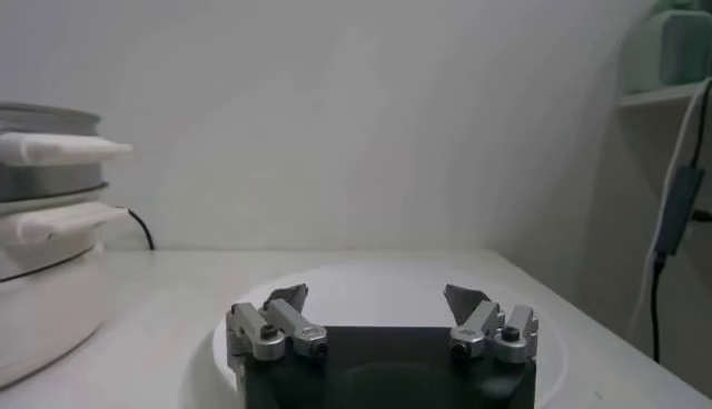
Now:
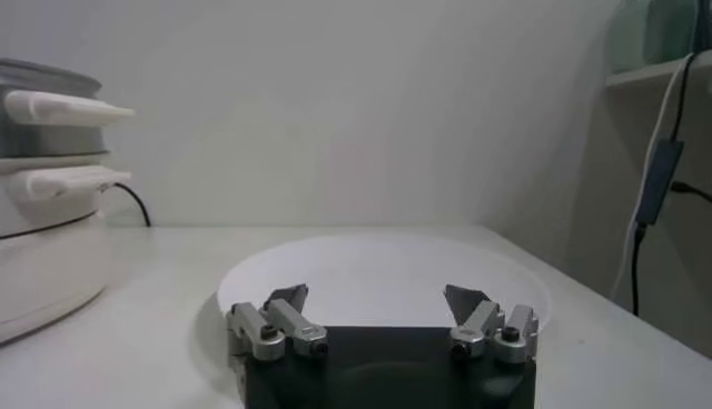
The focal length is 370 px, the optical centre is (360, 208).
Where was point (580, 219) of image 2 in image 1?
[594, 244]
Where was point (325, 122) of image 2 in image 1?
[331, 145]
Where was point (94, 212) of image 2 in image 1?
[90, 248]
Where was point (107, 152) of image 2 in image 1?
[106, 185]
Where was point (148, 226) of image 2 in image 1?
[151, 249]
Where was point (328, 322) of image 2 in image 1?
hidden
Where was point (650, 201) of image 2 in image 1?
[669, 231]
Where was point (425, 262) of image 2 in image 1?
[432, 298]
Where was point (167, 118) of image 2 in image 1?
[172, 141]
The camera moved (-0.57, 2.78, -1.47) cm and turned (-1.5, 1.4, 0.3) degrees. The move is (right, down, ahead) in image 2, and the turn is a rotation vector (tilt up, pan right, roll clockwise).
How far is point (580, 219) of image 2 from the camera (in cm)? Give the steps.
Same point in image 1: (594, 244)
Lens distortion: small
Without the rotation = (594, 244) rotated by (1.5, -1.4, -0.3) degrees = (581, 233)
Shift in y = 233 - 219 = 14 px
Pixels from centre = 233 - 208 = 25 px
Depth = (focal length × move down - pixels from centre × move ahead) / shift = (370 × 2.78 - 25 × (-1.47)) / 14 = (1028.6 - (-36.75)) / 14 = 1065.35 / 14 = 76.1 cm
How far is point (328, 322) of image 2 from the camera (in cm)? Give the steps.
Same point in image 1: hidden, so can't triangulate
Estimated depth ≈ 32.2 cm
